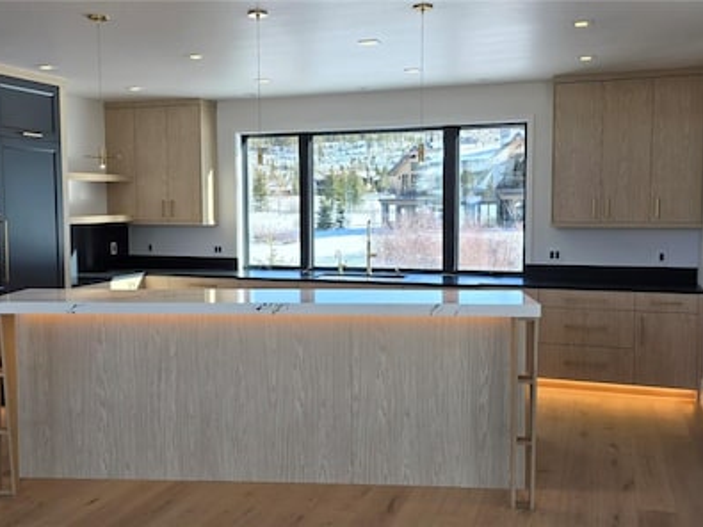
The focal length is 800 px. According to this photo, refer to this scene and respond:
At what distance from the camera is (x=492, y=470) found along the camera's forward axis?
379cm

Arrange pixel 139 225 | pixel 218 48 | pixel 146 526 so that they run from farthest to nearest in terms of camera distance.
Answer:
pixel 139 225, pixel 218 48, pixel 146 526

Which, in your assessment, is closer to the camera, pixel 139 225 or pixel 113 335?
pixel 113 335

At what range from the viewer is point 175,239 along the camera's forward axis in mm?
7527

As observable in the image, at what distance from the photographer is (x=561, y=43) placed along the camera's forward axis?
4.83 metres

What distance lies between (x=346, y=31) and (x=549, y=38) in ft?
3.99

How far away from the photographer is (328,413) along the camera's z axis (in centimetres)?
385

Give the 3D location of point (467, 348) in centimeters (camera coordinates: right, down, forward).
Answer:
(54, 39, 373)

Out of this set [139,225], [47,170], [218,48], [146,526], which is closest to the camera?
[146,526]

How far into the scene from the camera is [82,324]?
387cm

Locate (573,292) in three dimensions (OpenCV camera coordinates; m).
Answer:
(1.63, 0.22, 5.94)

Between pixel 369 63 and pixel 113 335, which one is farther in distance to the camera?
pixel 369 63

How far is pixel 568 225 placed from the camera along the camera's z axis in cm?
616

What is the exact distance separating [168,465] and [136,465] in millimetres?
164

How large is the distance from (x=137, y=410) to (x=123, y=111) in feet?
13.0

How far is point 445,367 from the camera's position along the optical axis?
12.4 feet

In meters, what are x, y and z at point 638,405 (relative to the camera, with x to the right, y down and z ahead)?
(2.01, 0.99, 5.69)

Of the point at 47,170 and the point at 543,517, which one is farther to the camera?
the point at 47,170

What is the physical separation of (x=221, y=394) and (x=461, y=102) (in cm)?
368

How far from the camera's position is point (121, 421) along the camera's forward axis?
3929mm

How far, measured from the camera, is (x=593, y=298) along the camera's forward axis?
19.3 ft

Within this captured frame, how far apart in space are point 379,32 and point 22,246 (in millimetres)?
2882

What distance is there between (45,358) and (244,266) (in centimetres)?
362
